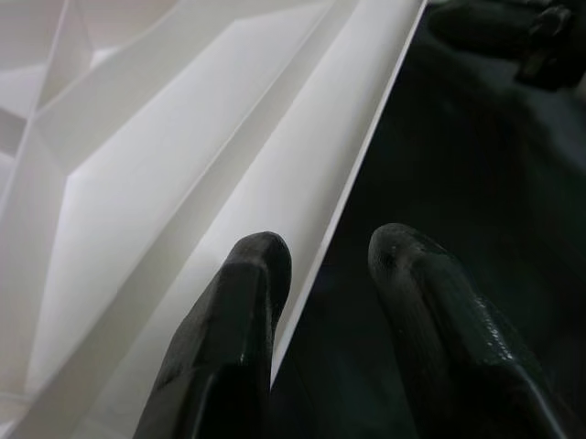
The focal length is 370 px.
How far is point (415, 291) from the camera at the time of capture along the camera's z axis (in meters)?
0.070

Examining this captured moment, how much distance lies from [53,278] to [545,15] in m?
0.280

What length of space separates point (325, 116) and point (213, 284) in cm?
13.0

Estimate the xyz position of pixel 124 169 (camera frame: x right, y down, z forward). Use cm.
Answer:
(-7.8, -2.2, 16.7)

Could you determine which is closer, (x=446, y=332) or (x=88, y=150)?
(x=446, y=332)

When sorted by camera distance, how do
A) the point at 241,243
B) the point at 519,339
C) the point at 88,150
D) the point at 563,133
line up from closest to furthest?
the point at 519,339 < the point at 241,243 < the point at 88,150 < the point at 563,133

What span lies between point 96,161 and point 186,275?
0.259 ft

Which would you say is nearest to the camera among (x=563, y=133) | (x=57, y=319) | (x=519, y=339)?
(x=519, y=339)

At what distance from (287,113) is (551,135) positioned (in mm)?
206

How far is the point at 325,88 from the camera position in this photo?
0.194m

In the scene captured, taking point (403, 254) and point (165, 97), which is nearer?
point (403, 254)

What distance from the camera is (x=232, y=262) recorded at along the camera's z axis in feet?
0.254

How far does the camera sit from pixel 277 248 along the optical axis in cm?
8.6

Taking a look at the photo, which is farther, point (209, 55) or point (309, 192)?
point (209, 55)

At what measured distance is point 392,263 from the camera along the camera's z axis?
0.269 ft

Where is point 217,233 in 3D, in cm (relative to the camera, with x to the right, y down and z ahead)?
(-3.0, 0.6, 14.2)

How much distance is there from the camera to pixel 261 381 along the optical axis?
0.062 m

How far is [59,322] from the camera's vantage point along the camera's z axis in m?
0.121

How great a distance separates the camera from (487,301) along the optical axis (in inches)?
2.51

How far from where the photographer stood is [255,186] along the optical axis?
157 millimetres

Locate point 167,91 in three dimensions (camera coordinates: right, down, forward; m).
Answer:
(-0.068, -0.067, 0.196)

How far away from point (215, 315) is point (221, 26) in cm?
20.4

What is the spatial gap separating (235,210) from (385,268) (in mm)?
78
